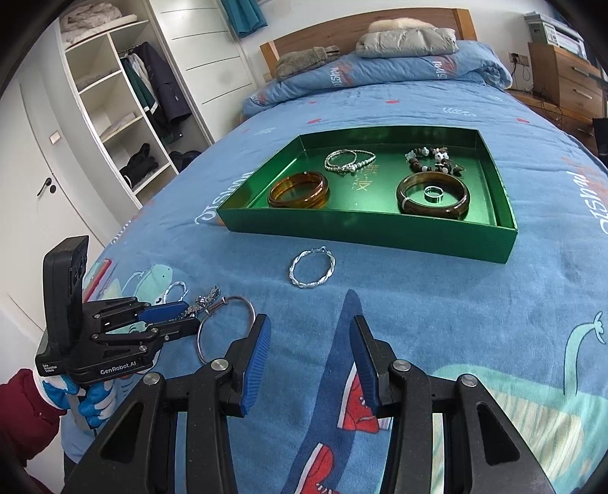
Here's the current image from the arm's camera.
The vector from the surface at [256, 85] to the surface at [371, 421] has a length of 223.8 centimeters.
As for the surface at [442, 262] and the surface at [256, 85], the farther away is the surface at [256, 85].
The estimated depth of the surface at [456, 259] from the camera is 15.4 centimeters.
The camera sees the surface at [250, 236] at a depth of 25.8 centimeters.
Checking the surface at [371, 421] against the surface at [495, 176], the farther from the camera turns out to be the surface at [495, 176].
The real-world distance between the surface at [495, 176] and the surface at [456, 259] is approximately 10.4 centimeters.
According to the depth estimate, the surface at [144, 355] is 13.1 centimeters from the camera.
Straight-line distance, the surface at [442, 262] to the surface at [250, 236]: 19.7 centimeters.
